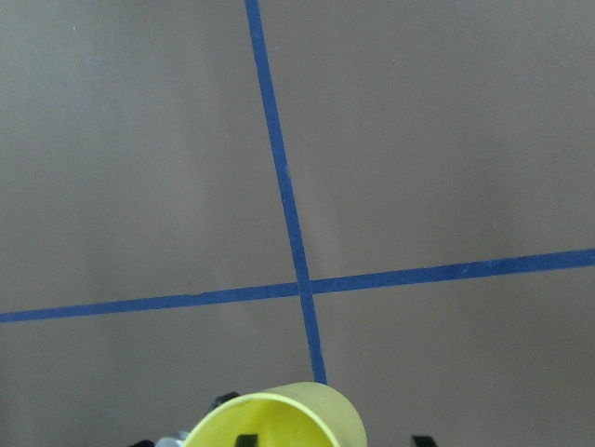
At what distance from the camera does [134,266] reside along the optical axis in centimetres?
36.4

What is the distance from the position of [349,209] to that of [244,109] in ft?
0.353

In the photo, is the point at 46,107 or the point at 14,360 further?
the point at 14,360

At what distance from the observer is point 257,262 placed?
322 mm

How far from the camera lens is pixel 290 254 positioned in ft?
1.021

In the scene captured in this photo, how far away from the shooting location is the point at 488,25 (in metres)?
0.255

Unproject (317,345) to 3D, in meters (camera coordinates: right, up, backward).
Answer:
(0.014, -0.089, -0.308)

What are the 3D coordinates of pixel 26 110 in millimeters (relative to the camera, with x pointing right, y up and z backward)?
(-254, 104, -400)

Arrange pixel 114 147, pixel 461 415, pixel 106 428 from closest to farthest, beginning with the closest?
pixel 461 415
pixel 114 147
pixel 106 428

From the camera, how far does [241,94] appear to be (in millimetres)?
317

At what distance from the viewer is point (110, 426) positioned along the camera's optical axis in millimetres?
386

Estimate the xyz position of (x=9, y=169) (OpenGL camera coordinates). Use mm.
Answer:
(-279, 51, -414)

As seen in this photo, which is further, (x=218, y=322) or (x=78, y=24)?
(x=78, y=24)

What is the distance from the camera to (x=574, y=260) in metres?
0.246

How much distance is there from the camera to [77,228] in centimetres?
38.5

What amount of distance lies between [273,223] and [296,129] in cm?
6.9

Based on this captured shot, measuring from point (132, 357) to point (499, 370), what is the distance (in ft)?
0.951

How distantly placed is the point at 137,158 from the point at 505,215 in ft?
0.919

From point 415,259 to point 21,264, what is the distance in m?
0.370

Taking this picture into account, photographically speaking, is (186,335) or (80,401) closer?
(186,335)

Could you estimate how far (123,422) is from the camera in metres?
0.381

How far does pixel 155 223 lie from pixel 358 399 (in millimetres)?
208

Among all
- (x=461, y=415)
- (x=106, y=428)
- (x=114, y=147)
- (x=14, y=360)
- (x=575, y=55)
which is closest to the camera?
(x=575, y=55)
